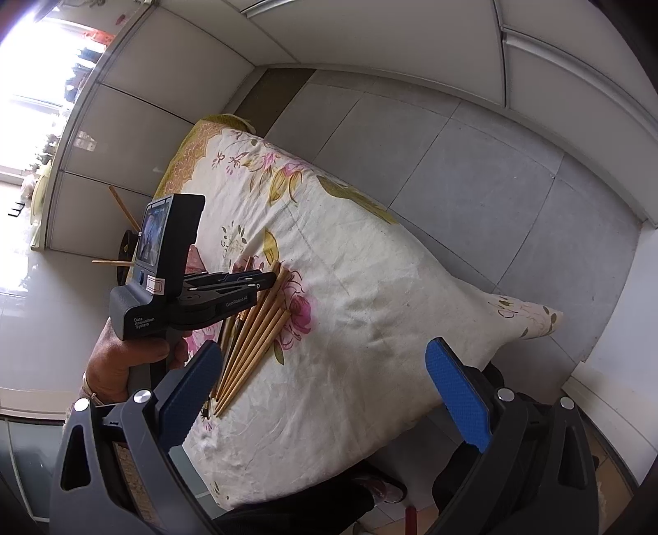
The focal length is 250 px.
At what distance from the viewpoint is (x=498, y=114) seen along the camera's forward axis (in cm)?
41.9

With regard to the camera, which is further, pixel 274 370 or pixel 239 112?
pixel 239 112

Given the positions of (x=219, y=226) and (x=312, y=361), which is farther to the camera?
(x=219, y=226)

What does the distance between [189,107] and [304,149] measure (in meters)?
0.660

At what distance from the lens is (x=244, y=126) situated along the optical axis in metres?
0.621

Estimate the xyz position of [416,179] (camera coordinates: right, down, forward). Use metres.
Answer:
(0.214, -0.215, 0.536)

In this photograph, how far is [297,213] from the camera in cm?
29.0

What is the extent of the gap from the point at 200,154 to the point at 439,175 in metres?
0.541

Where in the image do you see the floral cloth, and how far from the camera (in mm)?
(370,296), 225 mm

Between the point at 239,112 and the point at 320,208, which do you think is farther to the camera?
the point at 239,112

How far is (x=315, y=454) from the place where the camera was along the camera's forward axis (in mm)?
234

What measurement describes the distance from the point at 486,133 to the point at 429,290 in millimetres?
515

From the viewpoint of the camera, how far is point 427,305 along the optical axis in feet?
0.642

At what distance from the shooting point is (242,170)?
0.376m

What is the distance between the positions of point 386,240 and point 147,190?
3.988 feet

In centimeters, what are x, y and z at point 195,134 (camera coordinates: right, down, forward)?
(-33.1, -35.4, 52.0)

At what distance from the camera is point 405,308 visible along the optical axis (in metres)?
0.206

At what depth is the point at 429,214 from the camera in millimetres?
512
